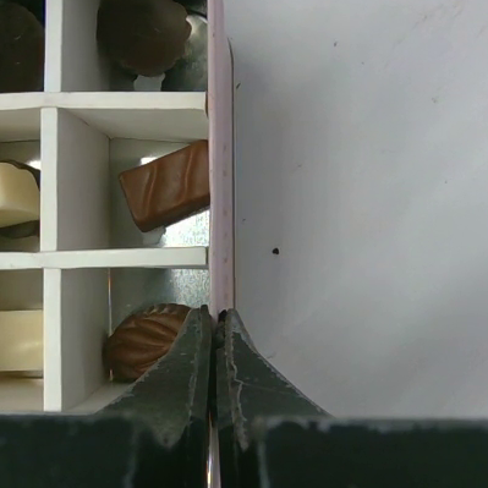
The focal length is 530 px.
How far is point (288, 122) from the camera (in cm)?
20.8
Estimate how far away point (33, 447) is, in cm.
3.3
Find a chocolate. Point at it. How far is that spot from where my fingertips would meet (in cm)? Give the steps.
Where the fingertips would meet: pixel (214, 319), depth ≈ 15.0 cm
Chocolate: pixel (166, 184), depth ≈ 16.9 cm
Forward = object depth − fingertip depth = 16.9 − 15.0 = 1.9 cm
Right of the fingertips ≈ -1.5 cm
Down from the fingertips ≈ -4.1 cm
Straight-line distance = √(forward² + right² + down²) = √(1.9² + (-1.5)² + (-4.1)²) = 4.8 cm
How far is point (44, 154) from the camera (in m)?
0.15
